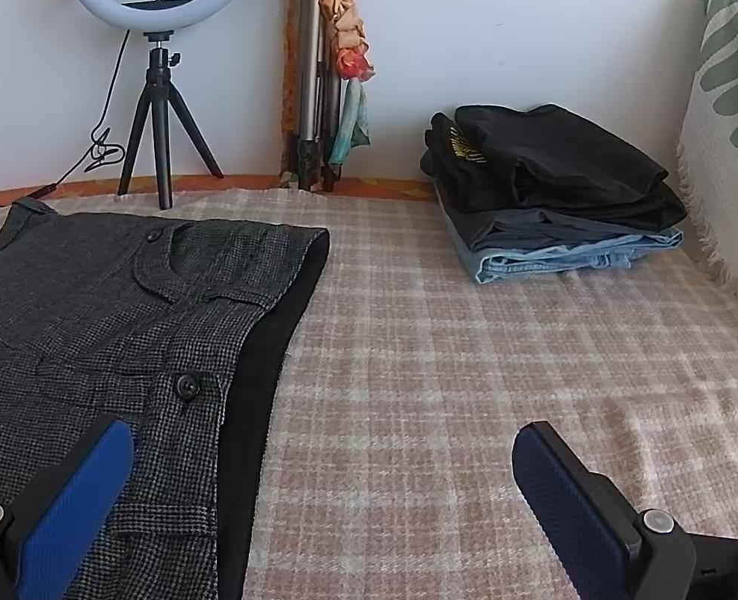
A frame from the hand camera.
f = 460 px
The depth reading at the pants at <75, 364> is 26 cm.
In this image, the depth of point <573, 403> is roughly 30 cm.
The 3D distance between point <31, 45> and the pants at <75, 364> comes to 57 cm.
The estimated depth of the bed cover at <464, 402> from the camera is 30 cm.
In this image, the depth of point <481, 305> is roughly 39 cm.
